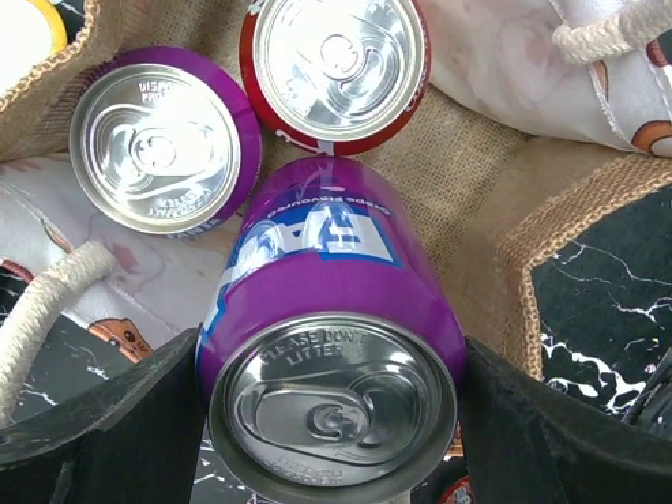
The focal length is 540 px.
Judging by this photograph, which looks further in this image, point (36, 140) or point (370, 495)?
point (36, 140)

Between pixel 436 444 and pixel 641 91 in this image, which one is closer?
pixel 436 444

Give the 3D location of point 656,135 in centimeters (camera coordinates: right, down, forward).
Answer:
(9.3, -3.4, 15.5)

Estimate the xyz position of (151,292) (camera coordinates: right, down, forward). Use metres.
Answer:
(-0.064, 0.014, 0.185)

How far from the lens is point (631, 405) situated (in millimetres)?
344

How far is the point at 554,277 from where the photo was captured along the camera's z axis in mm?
317

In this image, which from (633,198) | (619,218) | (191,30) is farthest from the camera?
(619,218)

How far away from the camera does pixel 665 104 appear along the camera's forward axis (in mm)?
146

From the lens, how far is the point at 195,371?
0.394ft

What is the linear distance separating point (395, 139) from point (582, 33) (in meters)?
0.14

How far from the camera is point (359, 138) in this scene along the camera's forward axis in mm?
176

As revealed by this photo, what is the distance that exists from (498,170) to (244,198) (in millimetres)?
162

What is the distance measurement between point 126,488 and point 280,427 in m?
0.04

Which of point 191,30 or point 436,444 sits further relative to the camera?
point 191,30

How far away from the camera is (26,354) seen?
12.5cm

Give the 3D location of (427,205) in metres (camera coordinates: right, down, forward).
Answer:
(0.050, -0.026, 0.295)

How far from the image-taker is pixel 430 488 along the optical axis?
1.141 ft

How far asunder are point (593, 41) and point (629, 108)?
0.078 feet

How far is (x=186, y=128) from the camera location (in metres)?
0.17

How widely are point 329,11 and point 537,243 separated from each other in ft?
0.31

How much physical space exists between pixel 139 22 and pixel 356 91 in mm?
74

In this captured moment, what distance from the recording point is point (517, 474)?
8.6 cm

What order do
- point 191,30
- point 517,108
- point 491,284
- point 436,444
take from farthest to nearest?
1. point 191,30
2. point 517,108
3. point 491,284
4. point 436,444
